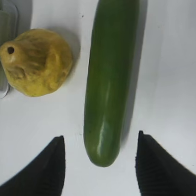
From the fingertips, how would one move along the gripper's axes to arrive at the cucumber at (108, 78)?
0.9 cm to the right, 0.9 cm up and 9.4 cm forward.
